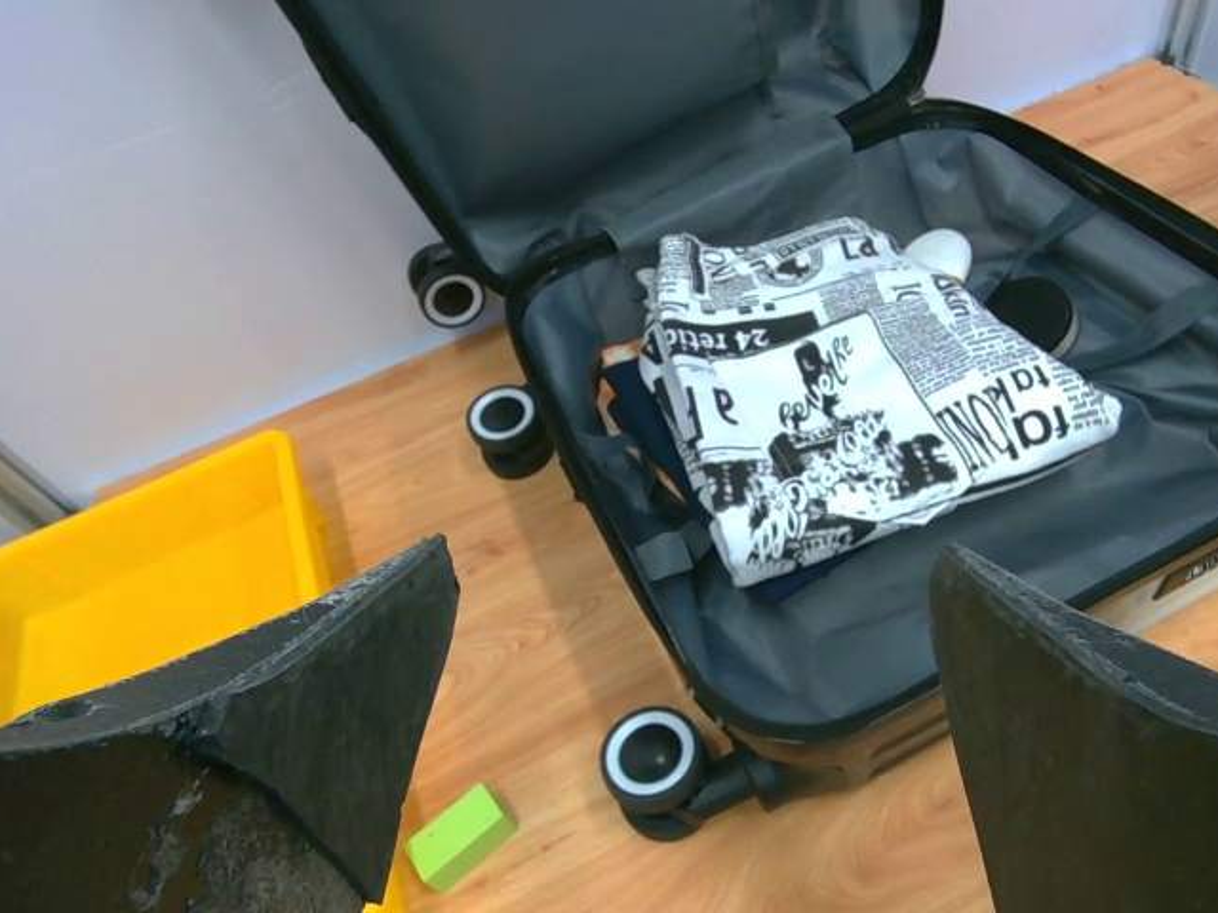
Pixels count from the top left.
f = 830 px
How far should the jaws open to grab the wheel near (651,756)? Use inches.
2.2 inches
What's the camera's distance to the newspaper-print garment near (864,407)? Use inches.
18.8 inches
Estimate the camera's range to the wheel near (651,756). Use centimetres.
41.8 centimetres
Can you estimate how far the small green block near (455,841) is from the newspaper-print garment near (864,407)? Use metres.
0.325 metres
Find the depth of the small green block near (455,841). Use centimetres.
42.8 centimetres
